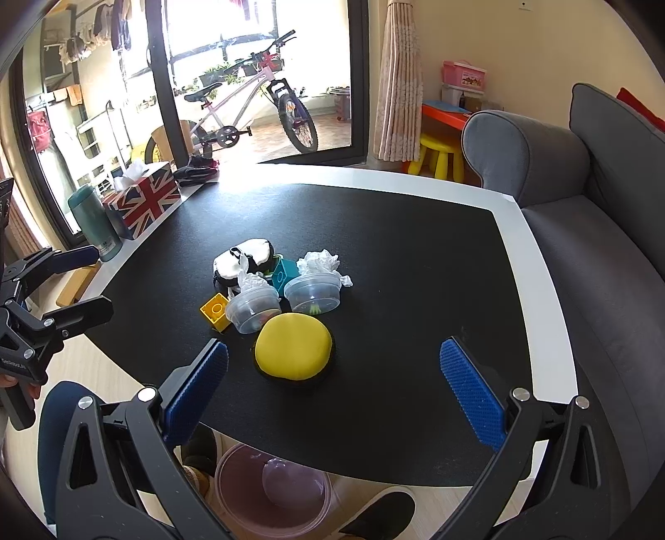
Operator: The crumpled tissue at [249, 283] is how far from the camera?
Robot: ~0.265 meters
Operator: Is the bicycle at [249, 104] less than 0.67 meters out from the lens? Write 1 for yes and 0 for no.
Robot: 0
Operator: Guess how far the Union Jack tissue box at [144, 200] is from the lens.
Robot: ~0.412 meters
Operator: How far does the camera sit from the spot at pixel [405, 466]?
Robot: ~0.163 meters
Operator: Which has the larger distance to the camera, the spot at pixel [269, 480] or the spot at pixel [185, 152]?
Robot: the spot at pixel [185, 152]
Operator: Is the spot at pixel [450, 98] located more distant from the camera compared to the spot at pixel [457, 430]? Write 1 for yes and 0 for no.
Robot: 1
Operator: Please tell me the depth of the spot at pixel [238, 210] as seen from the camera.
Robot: ~0.444 meters
